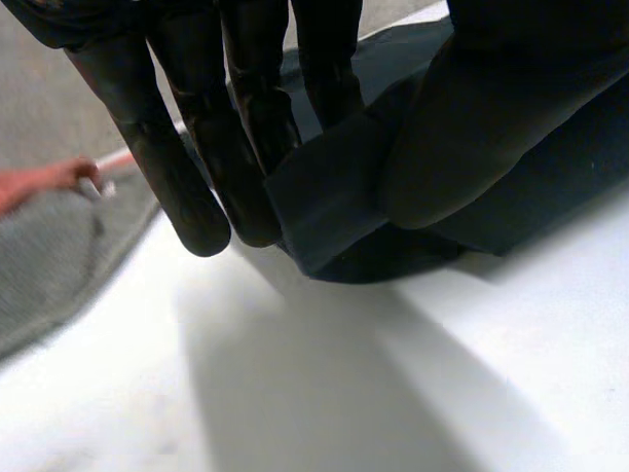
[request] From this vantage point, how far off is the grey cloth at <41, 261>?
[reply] 24.6 cm
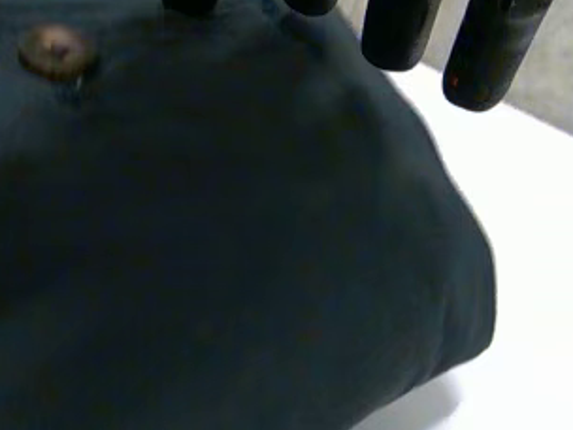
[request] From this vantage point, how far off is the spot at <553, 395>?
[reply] 25.8 cm
